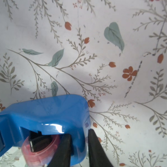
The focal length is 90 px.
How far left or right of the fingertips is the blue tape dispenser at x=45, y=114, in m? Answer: left: 0.037m
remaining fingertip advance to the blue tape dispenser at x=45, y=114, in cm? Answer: 1.2cm
